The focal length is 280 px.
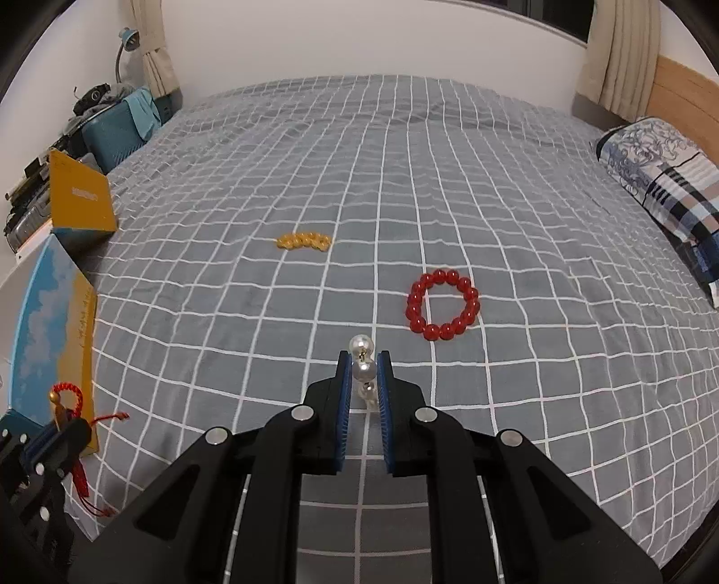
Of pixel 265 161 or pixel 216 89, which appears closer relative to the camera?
pixel 265 161

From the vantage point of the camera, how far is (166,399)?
7.23 inches

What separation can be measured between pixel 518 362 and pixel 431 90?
0.87m

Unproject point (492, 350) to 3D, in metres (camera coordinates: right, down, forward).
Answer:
(0.108, 0.050, 0.218)

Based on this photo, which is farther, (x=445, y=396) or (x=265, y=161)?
(x=265, y=161)

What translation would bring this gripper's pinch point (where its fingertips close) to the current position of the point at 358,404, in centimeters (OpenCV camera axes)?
(-0.8, 4.6, 6.3)

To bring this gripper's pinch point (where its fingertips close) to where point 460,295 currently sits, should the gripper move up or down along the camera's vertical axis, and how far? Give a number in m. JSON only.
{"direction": "up", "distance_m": 0.034}

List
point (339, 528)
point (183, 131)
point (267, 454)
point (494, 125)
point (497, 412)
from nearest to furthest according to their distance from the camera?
point (267, 454) → point (339, 528) → point (497, 412) → point (494, 125) → point (183, 131)

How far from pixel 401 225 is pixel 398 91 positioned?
67.5cm

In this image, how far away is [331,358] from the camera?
21.4cm

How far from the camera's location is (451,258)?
0.28 metres

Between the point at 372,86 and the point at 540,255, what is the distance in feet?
2.66

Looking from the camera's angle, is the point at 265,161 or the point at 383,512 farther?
the point at 265,161

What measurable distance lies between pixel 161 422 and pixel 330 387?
0.651 ft

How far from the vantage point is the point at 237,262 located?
0.28 meters

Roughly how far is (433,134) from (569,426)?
641mm

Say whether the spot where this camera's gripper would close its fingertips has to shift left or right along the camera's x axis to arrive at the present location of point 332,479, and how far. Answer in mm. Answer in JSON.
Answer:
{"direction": "left", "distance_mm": 25}

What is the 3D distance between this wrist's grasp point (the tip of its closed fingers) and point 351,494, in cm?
10.1

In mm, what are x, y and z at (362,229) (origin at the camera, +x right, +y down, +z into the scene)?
(-6, -74, 318)

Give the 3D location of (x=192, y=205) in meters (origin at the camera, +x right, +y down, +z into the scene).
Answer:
(-0.287, -0.142, 0.372)

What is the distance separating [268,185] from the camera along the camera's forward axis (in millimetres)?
406

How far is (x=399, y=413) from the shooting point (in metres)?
0.08

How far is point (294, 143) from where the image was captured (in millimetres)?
538

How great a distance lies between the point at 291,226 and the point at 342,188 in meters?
0.11

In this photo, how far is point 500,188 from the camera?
1.353ft

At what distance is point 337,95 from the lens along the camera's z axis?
0.72m

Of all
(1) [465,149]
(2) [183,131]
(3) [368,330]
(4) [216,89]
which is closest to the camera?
(3) [368,330]
